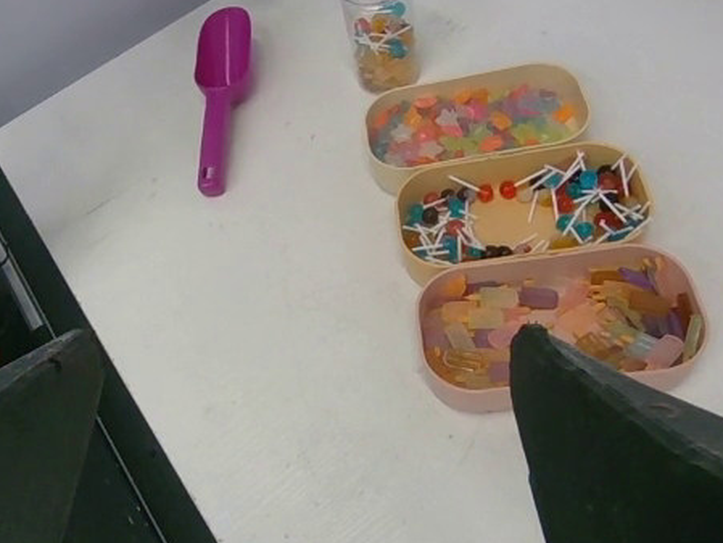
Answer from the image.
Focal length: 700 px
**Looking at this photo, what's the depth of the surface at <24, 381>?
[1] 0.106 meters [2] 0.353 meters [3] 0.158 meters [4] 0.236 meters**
1

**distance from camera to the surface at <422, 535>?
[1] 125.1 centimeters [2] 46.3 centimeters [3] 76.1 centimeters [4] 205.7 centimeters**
2

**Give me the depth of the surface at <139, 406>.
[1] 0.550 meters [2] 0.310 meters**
1

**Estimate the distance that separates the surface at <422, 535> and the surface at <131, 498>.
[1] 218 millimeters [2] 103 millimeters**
1

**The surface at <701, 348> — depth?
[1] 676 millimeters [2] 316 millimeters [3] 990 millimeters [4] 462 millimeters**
4

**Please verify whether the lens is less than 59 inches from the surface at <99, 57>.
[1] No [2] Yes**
2

